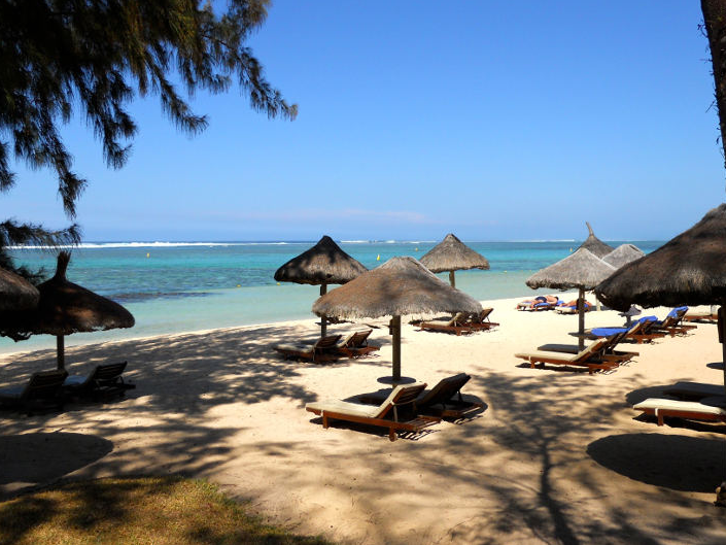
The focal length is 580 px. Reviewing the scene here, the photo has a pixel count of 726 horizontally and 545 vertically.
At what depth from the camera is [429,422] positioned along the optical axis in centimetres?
705

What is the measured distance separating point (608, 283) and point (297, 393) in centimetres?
514

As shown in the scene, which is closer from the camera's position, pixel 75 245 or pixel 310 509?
pixel 310 509

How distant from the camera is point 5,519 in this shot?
4.14 m

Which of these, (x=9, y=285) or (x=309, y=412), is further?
(x=309, y=412)

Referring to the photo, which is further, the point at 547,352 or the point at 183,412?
the point at 547,352

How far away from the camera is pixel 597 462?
5587mm

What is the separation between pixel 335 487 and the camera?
16.3 feet

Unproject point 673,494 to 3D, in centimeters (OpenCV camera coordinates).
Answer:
(257, 183, 478)

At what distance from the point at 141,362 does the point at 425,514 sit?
935 centimetres

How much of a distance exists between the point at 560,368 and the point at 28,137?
914cm

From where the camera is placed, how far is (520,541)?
3.99 meters

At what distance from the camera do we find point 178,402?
28.3ft

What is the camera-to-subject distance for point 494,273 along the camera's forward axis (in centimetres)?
5429

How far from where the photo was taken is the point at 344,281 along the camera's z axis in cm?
1310

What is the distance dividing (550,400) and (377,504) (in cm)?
445

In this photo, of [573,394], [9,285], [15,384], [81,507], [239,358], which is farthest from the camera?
[239,358]

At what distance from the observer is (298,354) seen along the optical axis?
12038 mm

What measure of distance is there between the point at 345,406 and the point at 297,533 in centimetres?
306

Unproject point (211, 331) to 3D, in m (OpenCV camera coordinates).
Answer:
(-4.43, 1.72, 17.22)

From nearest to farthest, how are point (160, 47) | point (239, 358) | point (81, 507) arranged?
point (81, 507)
point (160, 47)
point (239, 358)

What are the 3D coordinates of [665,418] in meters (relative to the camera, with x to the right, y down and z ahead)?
(3.69, 1.78, 7.03)

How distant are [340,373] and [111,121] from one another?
563 cm
